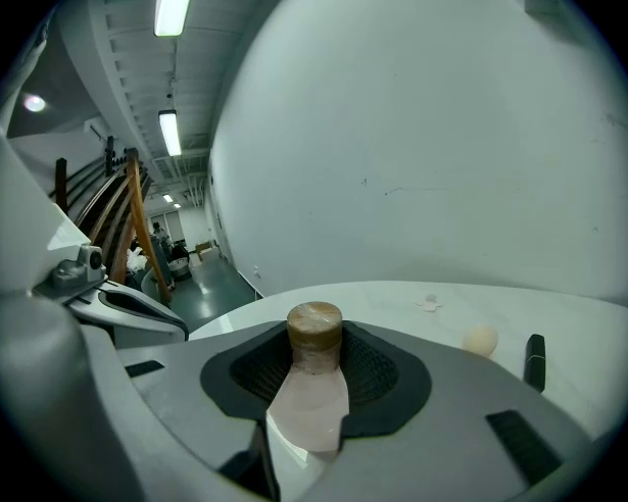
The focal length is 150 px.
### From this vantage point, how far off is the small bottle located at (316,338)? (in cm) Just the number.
7.9

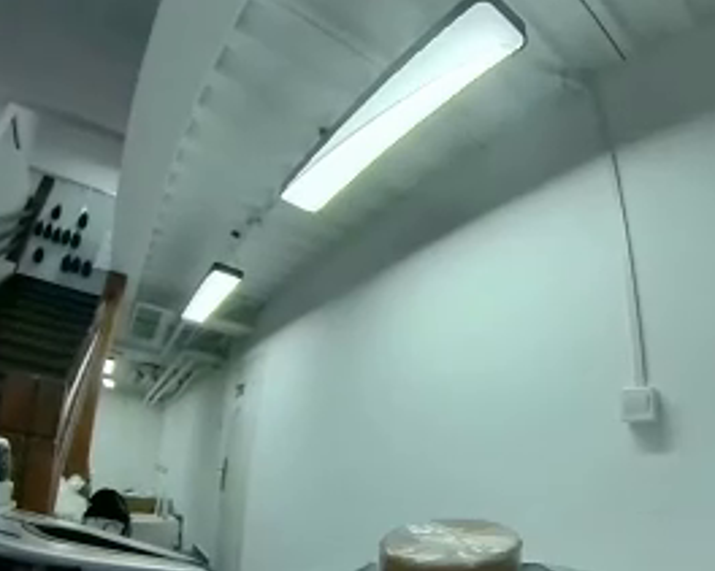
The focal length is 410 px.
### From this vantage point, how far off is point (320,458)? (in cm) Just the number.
228.5

